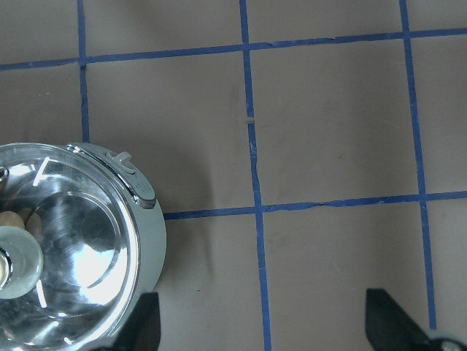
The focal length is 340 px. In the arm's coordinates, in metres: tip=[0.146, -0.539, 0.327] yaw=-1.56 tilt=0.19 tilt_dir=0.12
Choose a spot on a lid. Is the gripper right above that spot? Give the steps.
Lid: pixel (71, 206)
Going straight down, the gripper lands at: (249, 237)
Offset right in the image ≈ -0.232 m
Offset up in the image ≈ 0.049 m
Image right, in the arm's axes = (cos(yaw), sin(yaw)) = (cos(-1.56), sin(-1.56)) = (0.011, -1.000)
Image up, in the arm's axes = (-sin(yaw), cos(yaw)) = (1.000, 0.011)
Move = offset right * image right + offset up * image up = -0.232 * (0.011, -1.000) + 0.049 * (1.000, 0.011) = (0.046, 0.233) m
Goal = tip + move = (0.146, -0.539) + (0.046, 0.233) = (0.192, -0.306) m
Distance to move = sqrt(0.046^2 + 0.233^2) = 0.237 m
Lined up (within 0.02 m)? 0.237 >= 0.02, so no
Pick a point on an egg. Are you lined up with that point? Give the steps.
Egg: pixel (9, 219)
Going straight down, the gripper lands at: (249, 237)
Offset right in the image ≈ -0.307 m
Offset up in the image ≈ 0.034 m
Image right, in the arm's axes = (cos(yaw), sin(yaw)) = (cos(-1.56), sin(-1.56)) = (0.011, -1.000)
Image up, in the arm's axes = (-sin(yaw), cos(yaw)) = (1.000, 0.011)
Move = offset right * image right + offset up * image up = -0.307 * (0.011, -1.000) + 0.034 * (1.000, 0.011) = (0.031, 0.307) m
Goal = tip + move = (0.146, -0.539) + (0.031, 0.307) = (0.177, -0.232) m
Distance to move = sqrt(0.031^2 + 0.307^2) = 0.309 m
Lined up (within 0.02 m)? 0.309 >= 0.02, so no
